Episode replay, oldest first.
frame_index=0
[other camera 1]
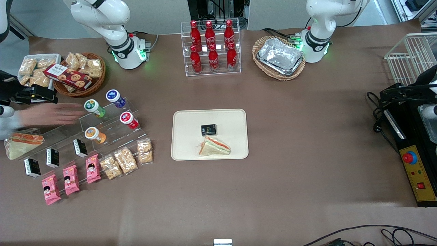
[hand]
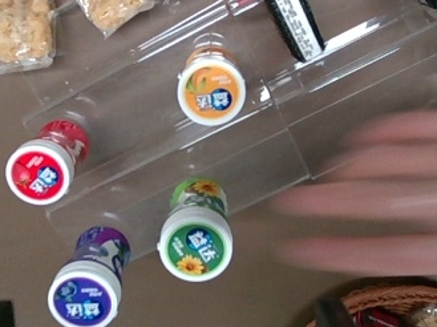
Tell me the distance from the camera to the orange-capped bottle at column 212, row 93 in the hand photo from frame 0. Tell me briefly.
That's 409 millimetres.
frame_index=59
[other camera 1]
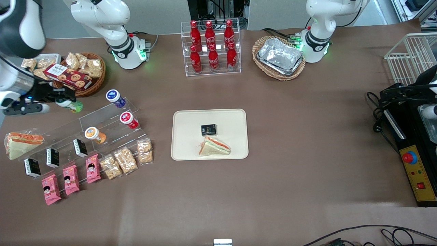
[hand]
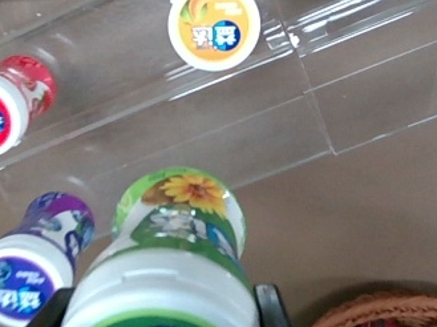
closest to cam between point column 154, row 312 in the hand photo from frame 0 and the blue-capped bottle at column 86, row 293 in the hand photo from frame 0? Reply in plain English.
Should be the blue-capped bottle at column 86, row 293 in the hand photo from frame 0.
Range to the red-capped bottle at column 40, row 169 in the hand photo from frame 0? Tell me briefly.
Its depth is about 429 millimetres.
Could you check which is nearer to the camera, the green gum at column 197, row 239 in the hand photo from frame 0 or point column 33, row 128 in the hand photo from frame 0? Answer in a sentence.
I'd say the green gum at column 197, row 239 in the hand photo from frame 0.
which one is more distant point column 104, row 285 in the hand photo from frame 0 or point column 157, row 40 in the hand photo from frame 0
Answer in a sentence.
Point column 157, row 40 in the hand photo from frame 0 is the more distant one.
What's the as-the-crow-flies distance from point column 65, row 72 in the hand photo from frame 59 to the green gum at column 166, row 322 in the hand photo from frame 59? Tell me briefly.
It comes to 410 millimetres.
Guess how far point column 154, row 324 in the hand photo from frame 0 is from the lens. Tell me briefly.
683 millimetres or so.
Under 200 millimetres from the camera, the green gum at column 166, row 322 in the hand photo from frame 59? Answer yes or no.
yes
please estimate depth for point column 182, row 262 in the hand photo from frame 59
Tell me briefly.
127 millimetres, roughly.
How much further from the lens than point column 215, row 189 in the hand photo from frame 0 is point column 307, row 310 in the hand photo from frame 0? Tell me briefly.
231 millimetres behind.
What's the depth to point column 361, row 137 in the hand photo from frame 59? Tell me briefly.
It's 493 millimetres away.
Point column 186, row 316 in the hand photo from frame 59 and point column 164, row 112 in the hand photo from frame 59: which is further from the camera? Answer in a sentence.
Point column 164, row 112 in the hand photo from frame 59 is farther.
